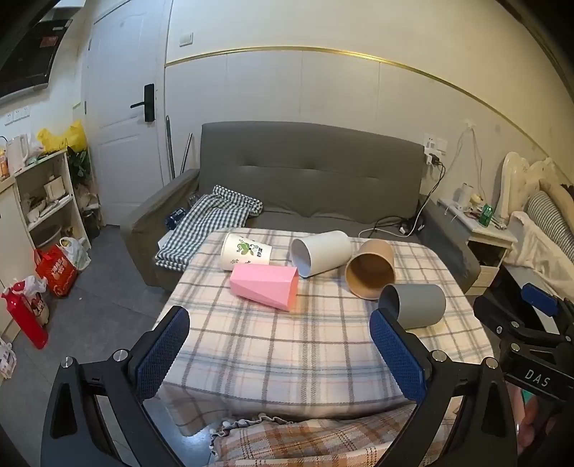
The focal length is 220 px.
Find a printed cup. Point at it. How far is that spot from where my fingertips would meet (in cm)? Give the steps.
Where the fingertips would meet: pixel (278, 303), depth: about 13.1 cm
Printed cup: pixel (245, 252), depth: about 36.4 cm
Ahead = object depth - fingertip depth = 36.4 - 13.1 = 23.3 cm
Right of the fingertips: about -5.6 cm
Down from the fingertips: about -2.5 cm
Total distance = sqrt(ahead^2 + right^2 + down^2) = sqrt(23.3^2 + (-5.6)^2 + (-2.5)^2) = 24.1 cm
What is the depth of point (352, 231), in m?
0.961
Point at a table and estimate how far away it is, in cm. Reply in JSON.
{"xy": [287, 359], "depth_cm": 25.9}
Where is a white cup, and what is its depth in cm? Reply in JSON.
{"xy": [320, 252], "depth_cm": 36.8}
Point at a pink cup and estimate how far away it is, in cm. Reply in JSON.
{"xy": [265, 287], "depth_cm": 30.8}
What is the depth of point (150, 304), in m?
0.923
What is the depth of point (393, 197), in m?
0.978
